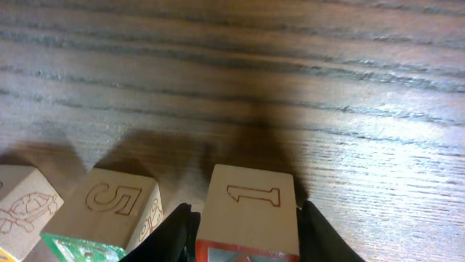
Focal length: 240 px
**Which direction and how far sideways to align the fingertips with the cube at (x=248, y=228), in inches?**
Right by 0.2 inches.

**Figure out the distance from the fingertips to the block at (x=104, y=221).
A. 1.8 inches
B. 1.1 inches**
A

**For this image, determine the depth of the cube at (x=248, y=228).
A. 2.7 inches
B. 4.2 inches**
A

